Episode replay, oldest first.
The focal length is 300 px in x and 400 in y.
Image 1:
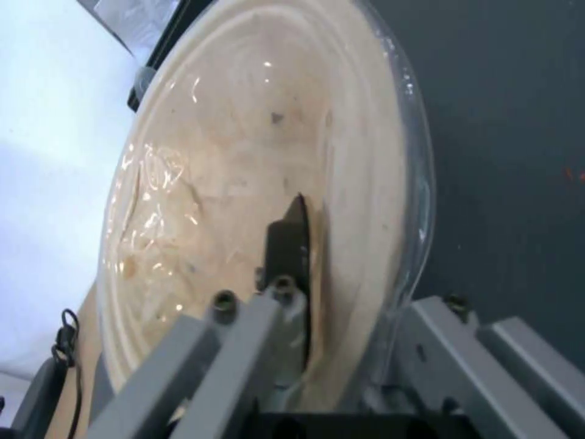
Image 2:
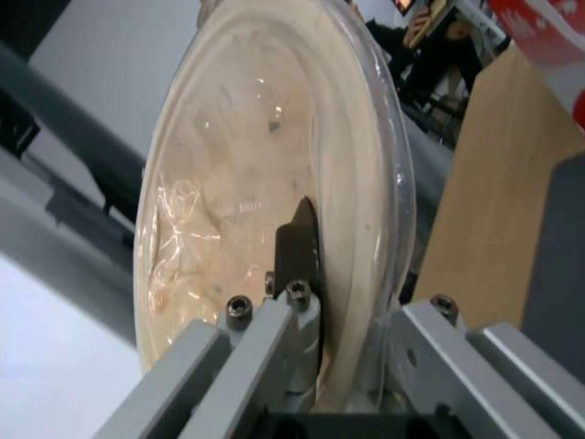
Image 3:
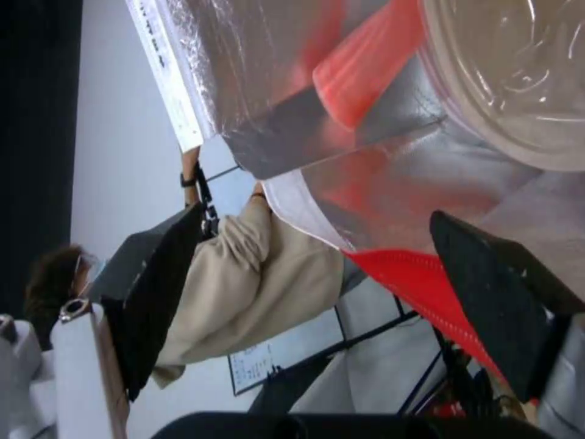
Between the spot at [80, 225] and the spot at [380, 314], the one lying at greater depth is the spot at [80, 225].
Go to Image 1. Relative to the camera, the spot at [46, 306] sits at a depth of 58.5cm.
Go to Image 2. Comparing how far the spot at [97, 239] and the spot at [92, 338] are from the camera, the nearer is the spot at [92, 338].
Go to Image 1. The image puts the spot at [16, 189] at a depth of 51.5cm.
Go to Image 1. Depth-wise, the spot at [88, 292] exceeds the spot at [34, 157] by 9.2cm.
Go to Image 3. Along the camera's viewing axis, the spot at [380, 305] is 250.6cm out.
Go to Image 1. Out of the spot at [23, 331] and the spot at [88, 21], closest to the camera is the spot at [88, 21].
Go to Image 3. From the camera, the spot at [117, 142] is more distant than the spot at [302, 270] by 219.3cm.
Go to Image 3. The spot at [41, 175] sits 281.6cm from the camera.
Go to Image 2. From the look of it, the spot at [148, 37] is 270.0cm from the camera.
